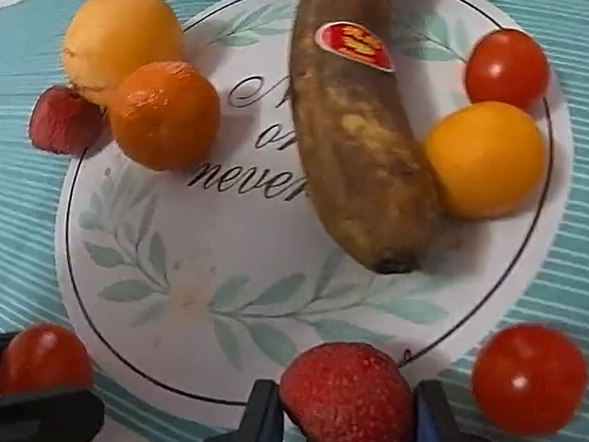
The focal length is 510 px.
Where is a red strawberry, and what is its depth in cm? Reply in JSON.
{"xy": [348, 422], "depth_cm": 10.2}
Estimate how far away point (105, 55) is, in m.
0.17
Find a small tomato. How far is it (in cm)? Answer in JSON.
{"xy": [527, 377], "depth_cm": 10.4}
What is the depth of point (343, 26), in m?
0.15
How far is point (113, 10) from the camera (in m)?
0.17
